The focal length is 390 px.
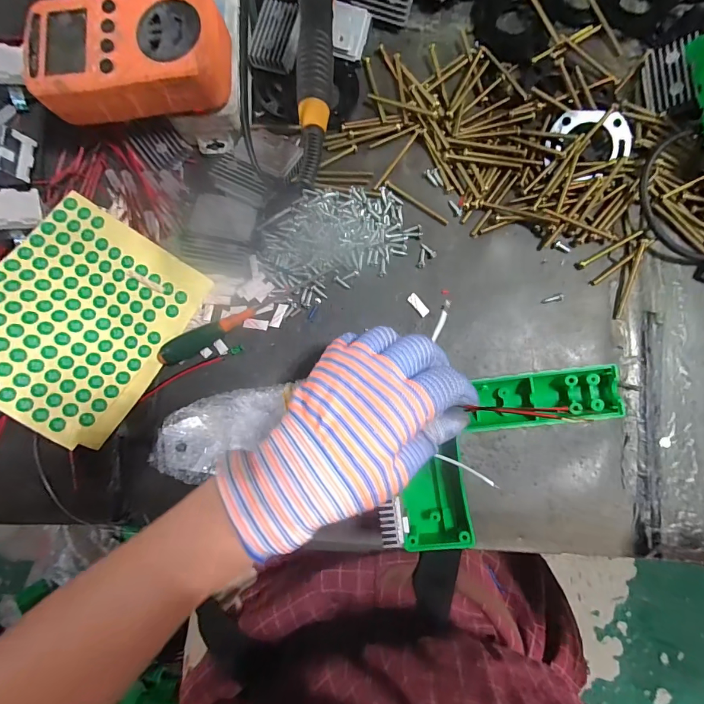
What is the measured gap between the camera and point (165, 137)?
30.9 centimetres

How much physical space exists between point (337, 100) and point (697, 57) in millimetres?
246

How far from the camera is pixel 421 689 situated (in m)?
0.191

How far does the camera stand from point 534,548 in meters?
0.263

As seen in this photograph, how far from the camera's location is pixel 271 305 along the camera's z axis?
0.976ft

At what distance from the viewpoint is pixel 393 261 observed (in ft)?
0.959

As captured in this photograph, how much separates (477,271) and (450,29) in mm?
200

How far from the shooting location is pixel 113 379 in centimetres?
29.0

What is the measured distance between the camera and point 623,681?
91.5cm

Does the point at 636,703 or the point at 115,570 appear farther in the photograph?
the point at 636,703

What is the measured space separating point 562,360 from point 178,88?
32.2 centimetres

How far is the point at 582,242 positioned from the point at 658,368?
0.105 m

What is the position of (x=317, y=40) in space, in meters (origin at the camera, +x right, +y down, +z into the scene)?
(-0.018, -0.170, 0.218)

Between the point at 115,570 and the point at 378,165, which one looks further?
the point at 378,165

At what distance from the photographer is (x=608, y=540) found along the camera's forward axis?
258 millimetres

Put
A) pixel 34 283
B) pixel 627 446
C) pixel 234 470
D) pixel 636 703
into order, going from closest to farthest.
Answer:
pixel 234 470 < pixel 627 446 < pixel 34 283 < pixel 636 703

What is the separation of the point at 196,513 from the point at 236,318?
14.2cm

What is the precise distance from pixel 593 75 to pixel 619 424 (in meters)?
0.259

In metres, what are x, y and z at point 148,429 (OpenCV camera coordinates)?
(-0.155, 0.060, 0.299)

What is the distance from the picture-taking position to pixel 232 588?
1.263ft

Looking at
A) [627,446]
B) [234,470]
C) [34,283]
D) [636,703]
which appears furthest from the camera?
[636,703]

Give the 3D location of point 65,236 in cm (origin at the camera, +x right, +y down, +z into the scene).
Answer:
(-21.6, -8.7, 30.3)

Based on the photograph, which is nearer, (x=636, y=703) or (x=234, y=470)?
(x=234, y=470)
